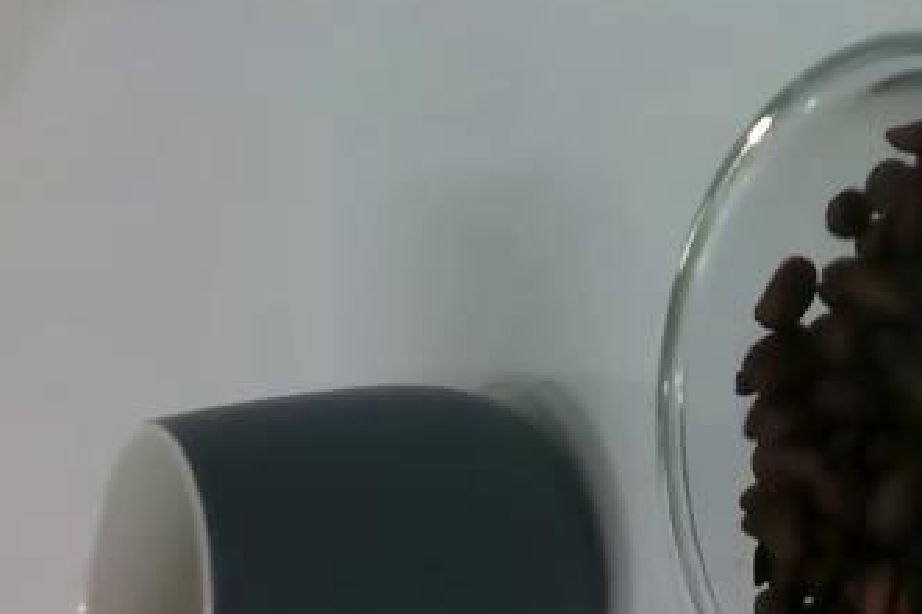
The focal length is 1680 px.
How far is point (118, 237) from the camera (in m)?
0.652
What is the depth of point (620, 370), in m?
0.372
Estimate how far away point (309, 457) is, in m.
0.339
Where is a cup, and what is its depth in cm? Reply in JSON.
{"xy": [345, 601], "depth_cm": 32.7}
